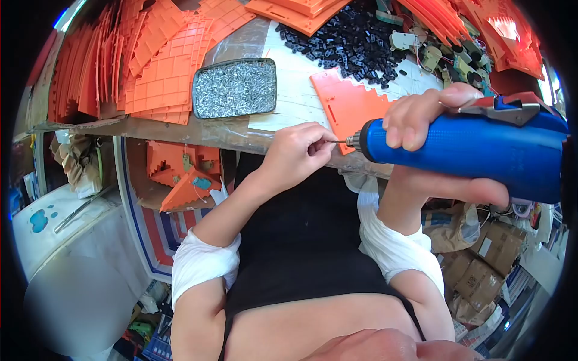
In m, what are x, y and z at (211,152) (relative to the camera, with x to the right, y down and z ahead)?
(-0.252, -0.094, 0.531)

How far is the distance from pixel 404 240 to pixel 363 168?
0.139 meters

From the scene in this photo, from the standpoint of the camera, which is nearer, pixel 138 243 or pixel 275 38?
pixel 275 38

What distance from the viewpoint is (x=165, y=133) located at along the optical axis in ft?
0.872

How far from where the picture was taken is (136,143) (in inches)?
21.86

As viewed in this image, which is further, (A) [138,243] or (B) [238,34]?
(A) [138,243]

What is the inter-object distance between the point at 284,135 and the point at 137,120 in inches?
11.61

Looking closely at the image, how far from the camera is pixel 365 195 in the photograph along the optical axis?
16.21 inches

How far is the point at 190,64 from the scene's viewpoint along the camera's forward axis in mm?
217

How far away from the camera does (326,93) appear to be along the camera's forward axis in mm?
257

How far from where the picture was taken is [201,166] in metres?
0.551

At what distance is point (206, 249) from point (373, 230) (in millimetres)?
281

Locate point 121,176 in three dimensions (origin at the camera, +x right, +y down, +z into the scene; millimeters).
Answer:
(-764, -27, 555)

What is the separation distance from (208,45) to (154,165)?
50.8cm

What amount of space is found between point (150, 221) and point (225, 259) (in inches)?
34.49

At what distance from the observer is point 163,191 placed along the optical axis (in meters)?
0.656

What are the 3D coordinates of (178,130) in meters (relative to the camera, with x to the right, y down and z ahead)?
(-0.198, -0.090, 0.267)

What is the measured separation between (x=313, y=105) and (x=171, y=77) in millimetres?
242

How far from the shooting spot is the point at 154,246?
80.3 cm

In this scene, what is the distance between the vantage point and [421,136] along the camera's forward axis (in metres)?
0.090
